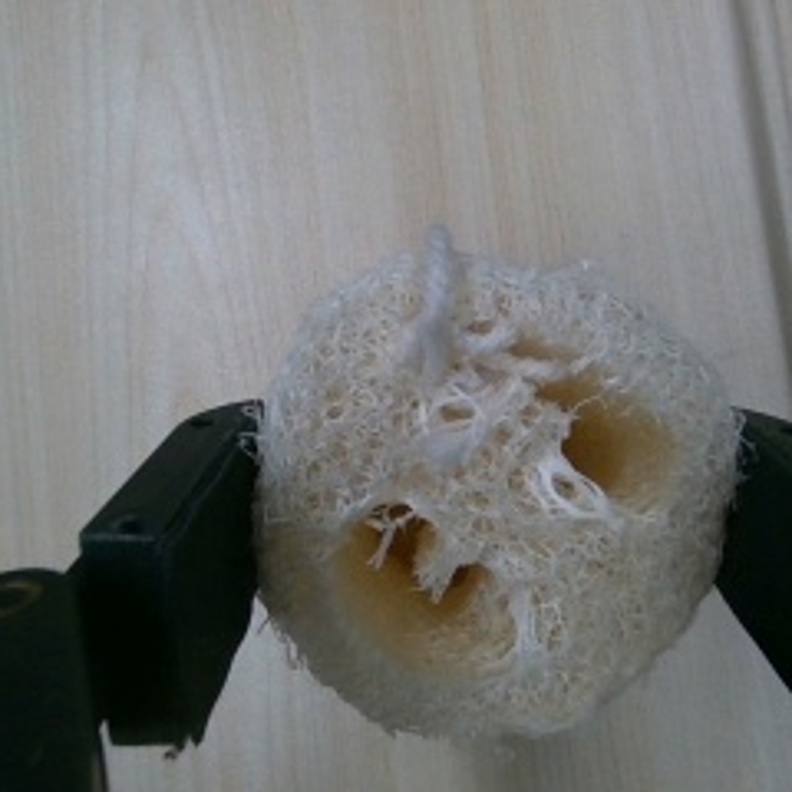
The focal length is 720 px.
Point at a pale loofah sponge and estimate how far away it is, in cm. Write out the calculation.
Pixel: (499, 427)
Endpoints: (418, 729), (553, 270)
Apparent size = sqrt((553 - 418)^2 + (729 - 270)^2) = 478 px
True size ≈ 5.0 cm
Depth = focal length * true size / apparent size = 720 * 5.0 / 478 = 7.5 cm
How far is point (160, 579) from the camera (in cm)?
6.4
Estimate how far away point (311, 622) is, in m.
0.077
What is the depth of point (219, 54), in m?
0.172
